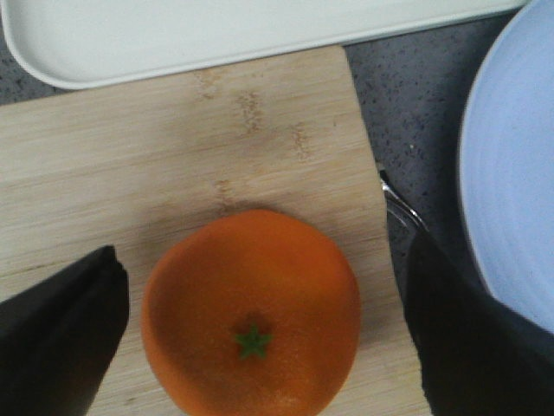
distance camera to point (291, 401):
5 in
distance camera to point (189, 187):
7 in
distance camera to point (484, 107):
8 in
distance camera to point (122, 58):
8 in
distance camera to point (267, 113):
8 in
